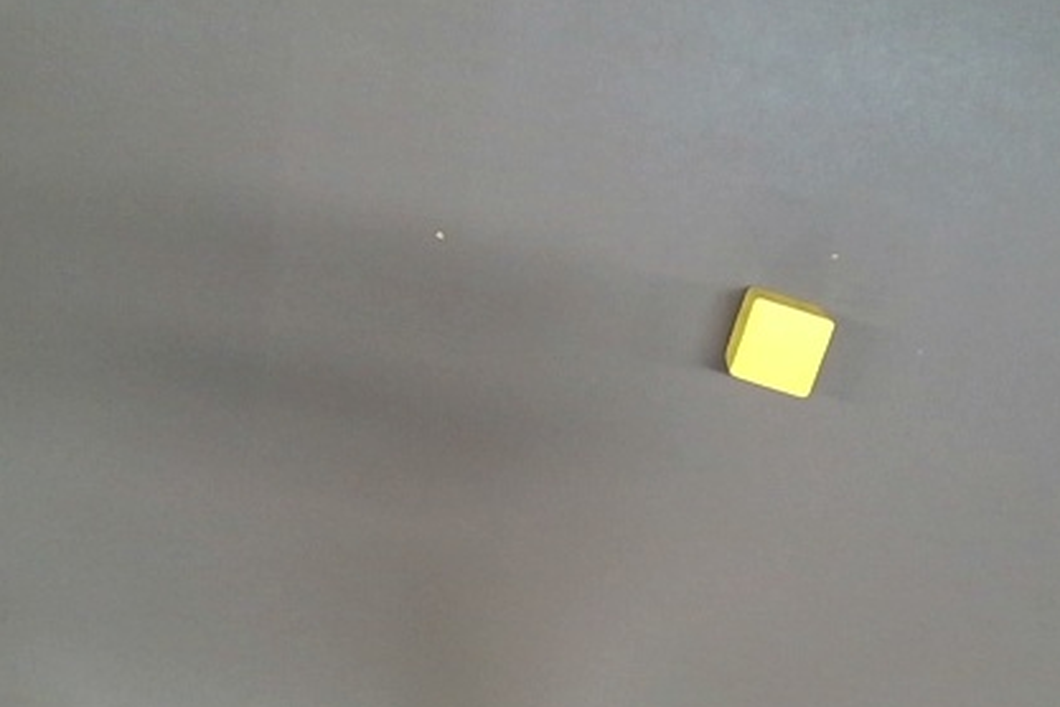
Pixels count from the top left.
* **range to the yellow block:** 57.6 cm.
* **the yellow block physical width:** 5.8 cm.
